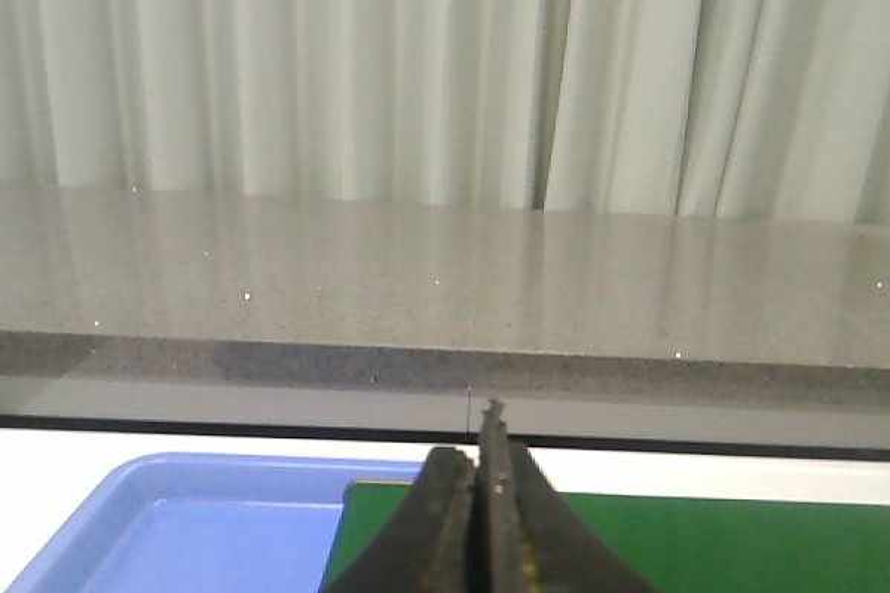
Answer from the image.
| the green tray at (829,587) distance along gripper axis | 8.8 inches |
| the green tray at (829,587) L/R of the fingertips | right |
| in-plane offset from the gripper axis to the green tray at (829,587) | 7.6 inches to the right; 7.8 inches down |
